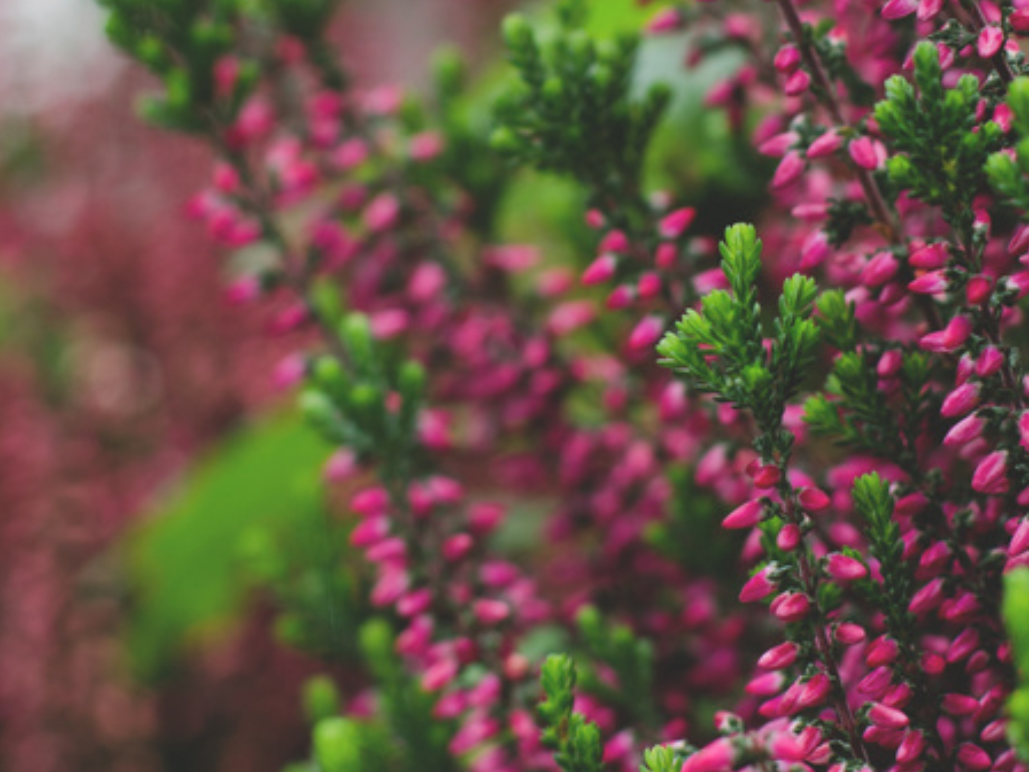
Operator: Quick one: depth of the green leaf near (226, 534)? Measure in m.
Robot: Roughly 0.318 m.
